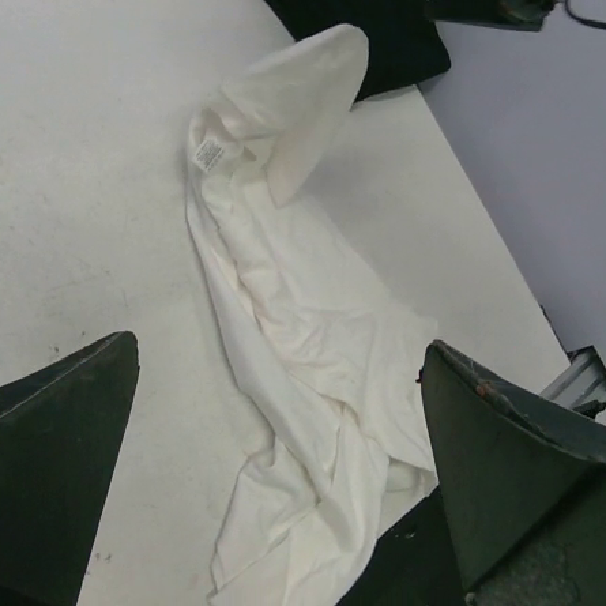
For the small sewn label at <209, 154> to switch to the other side of the gripper, must it move left or right in the camera's view?
(1) right (2) left
(1)

Suppose the small sewn label at <209, 154> gets bumped rightward in the photo. Does that move it toward the centre?
(1) yes (2) no
(1)

